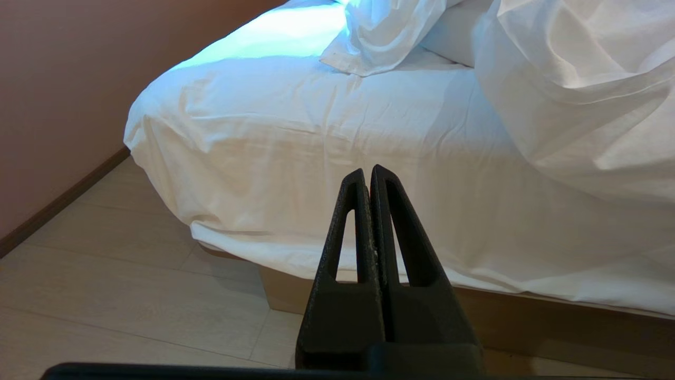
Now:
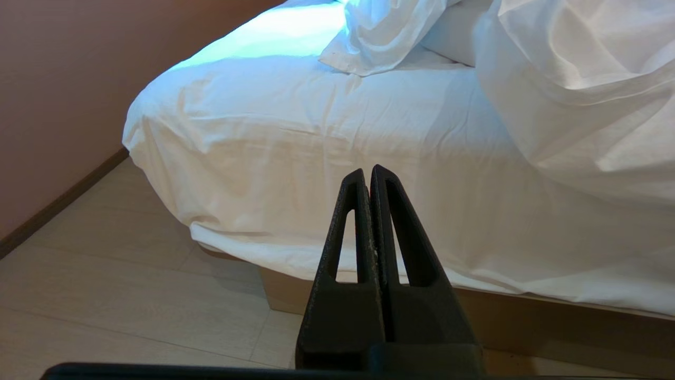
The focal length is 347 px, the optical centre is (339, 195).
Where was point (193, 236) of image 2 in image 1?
[193, 235]
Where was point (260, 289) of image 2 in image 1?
[260, 289]
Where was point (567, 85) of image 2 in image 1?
[565, 84]
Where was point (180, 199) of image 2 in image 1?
[181, 198]
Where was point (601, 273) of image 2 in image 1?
[600, 272]
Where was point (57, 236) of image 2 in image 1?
[57, 236]
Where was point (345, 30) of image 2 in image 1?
[345, 31]
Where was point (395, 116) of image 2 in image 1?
[395, 116]
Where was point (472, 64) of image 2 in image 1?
[472, 65]
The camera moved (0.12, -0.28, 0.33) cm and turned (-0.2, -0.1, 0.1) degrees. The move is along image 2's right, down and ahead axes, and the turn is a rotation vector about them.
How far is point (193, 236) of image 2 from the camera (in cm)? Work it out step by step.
In image 1: (193, 235)
Lens distortion: small
Without the rotation = (193, 235) rotated by (0.2, 0.1, -0.1) degrees = (194, 234)
Shift in y = 234 - 236 = -2 px, too small to triangulate
Estimated depth ~ 62.7 cm
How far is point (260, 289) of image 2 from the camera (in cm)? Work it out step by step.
In image 1: (260, 289)
Lens distortion: small
Without the rotation = (260, 289) rotated by (0.2, 0.1, -0.1) degrees = (261, 288)
Shift in x = 261 - 260 = 1 px, too small to triangulate
Estimated depth ~ 90.2 cm
